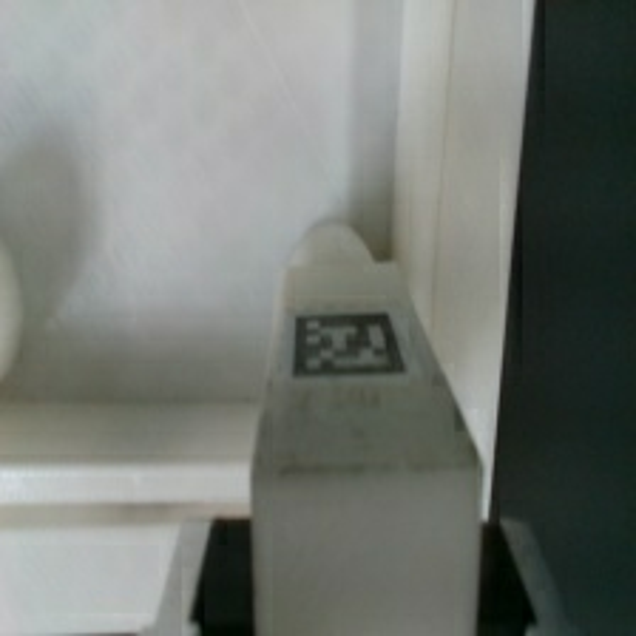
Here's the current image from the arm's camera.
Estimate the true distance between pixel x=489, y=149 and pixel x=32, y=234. 13.6 centimetres.
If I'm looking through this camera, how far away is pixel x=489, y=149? 11.8 centimetres.
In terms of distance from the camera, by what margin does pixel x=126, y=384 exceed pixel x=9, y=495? 2.3 centimetres.
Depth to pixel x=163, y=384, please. 15.1 centimetres.
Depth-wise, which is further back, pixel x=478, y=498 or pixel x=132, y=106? Pixel x=132, y=106.
